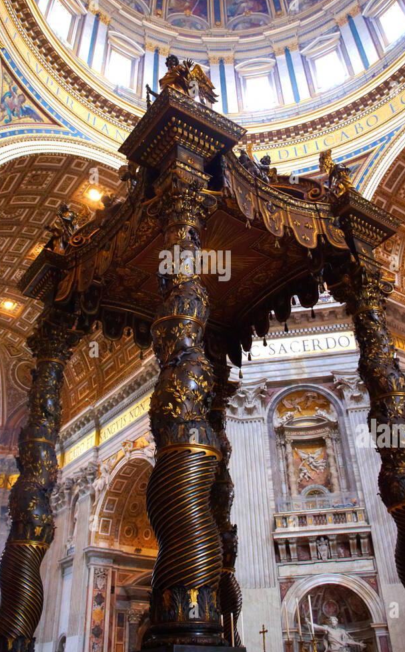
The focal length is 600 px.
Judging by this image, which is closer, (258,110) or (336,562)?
(336,562)

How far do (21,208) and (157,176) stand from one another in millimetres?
10767

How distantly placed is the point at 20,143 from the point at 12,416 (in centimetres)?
1374

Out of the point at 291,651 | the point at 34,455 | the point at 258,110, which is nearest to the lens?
the point at 34,455

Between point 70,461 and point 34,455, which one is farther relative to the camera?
point 70,461

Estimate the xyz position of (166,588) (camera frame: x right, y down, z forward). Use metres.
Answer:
(-0.23, 1.66, 3.90)

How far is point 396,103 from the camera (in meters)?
15.7

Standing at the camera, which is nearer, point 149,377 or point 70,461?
point 149,377

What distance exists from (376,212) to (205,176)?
103 inches

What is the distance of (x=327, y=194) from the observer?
23.1ft

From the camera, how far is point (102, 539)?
686 inches

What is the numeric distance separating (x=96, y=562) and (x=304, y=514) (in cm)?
726

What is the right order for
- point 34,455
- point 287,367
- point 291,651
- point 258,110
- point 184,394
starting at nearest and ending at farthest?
1. point 184,394
2. point 34,455
3. point 291,651
4. point 287,367
5. point 258,110

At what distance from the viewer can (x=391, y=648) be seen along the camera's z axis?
11.1 meters

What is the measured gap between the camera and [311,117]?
56.4 ft

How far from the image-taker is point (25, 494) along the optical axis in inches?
238

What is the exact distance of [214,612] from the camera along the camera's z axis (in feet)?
12.9

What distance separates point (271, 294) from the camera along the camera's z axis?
754cm

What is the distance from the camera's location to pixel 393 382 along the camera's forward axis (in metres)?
6.00

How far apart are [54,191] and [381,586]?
11.7m

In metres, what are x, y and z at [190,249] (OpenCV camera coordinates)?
(-0.10, -0.63, 4.93)

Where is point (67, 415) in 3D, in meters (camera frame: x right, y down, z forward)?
(-4.85, 3.19, 21.75)

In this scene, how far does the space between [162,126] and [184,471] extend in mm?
3028
